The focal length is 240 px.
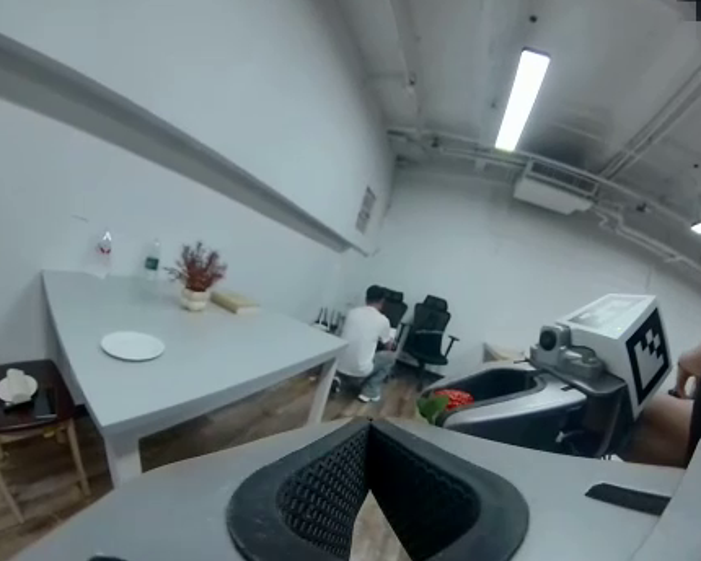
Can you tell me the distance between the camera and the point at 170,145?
39.94 inches

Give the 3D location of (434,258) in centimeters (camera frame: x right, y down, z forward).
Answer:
(122.6, -33.2, 348.5)

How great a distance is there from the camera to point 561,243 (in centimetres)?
284.0

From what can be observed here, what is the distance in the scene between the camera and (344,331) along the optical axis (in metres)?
2.019

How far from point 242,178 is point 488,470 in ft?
5.849

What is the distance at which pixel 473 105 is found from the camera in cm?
214.9

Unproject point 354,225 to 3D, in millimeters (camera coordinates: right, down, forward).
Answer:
(47, -661, 2943)

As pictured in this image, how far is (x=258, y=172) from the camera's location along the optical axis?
1.431 metres

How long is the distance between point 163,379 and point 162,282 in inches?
36.20

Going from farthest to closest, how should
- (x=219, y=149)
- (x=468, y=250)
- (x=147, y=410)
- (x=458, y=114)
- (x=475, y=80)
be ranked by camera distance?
(x=468, y=250)
(x=458, y=114)
(x=475, y=80)
(x=219, y=149)
(x=147, y=410)

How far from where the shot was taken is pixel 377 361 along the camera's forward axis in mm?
2187

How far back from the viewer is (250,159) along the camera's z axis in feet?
4.400

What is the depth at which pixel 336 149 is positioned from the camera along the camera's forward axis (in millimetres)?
2128

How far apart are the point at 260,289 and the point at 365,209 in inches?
69.73

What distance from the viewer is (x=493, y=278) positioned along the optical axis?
10.386ft

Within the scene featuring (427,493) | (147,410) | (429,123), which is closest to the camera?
(427,493)

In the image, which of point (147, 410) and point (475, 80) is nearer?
point (147, 410)

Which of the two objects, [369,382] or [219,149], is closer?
[219,149]

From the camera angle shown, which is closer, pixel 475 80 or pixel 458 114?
pixel 475 80

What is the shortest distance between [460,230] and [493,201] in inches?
26.55

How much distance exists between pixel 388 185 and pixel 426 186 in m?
0.586

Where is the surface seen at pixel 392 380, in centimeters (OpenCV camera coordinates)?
(47.7, 115.9, 267.0)
